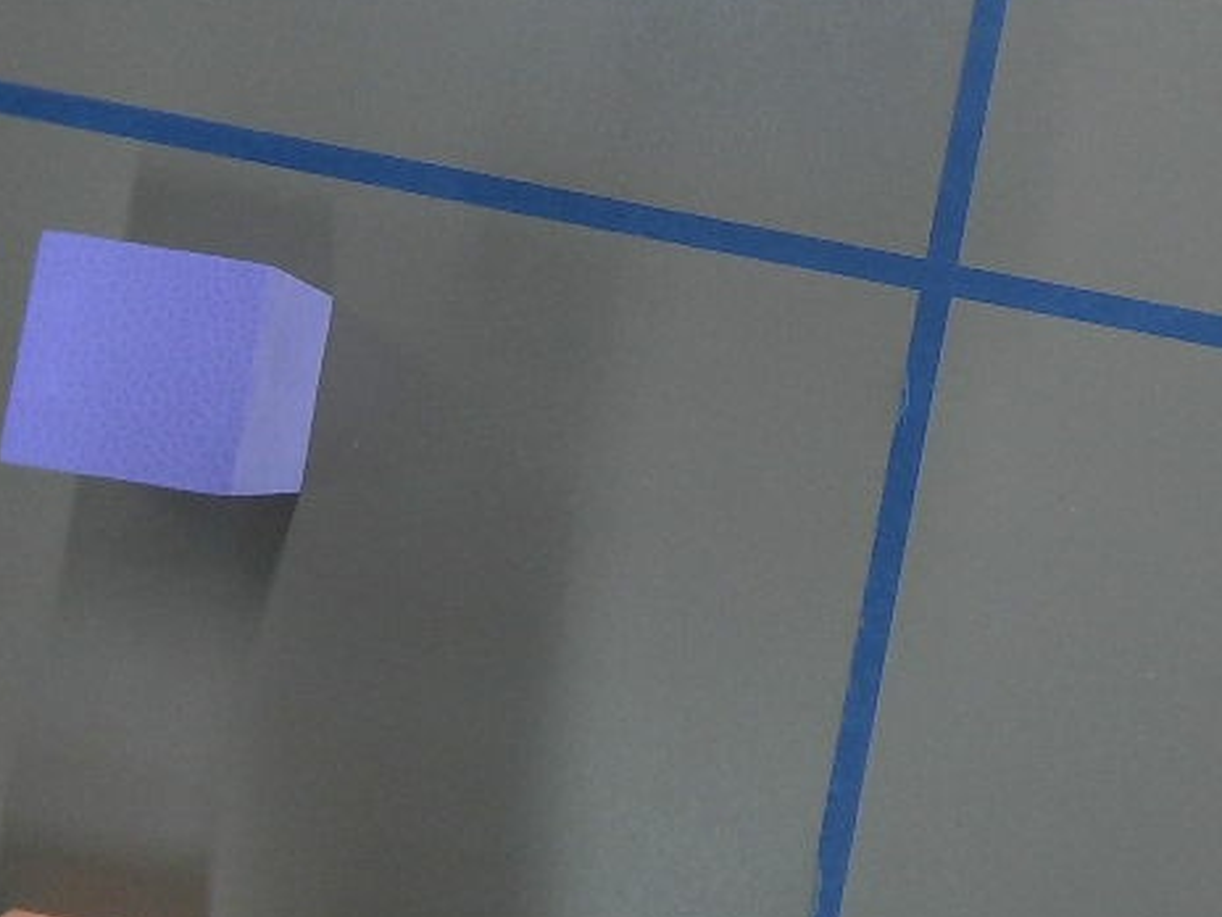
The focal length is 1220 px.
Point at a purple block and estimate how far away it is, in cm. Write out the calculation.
Pixel: (167, 370)
Edge pixels: (23, 344), (314, 393)
Size in the image = √((314 - 23)² + (393 - 344)²) = 295 px
Physical size ≈ 7.8 cm
Distance from the camera = focal length · physical size / size in the image = 1220 · 7.8 / 295 = 32.3 cm
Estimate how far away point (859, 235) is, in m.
0.380
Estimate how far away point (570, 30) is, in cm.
38.1
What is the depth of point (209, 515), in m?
0.371
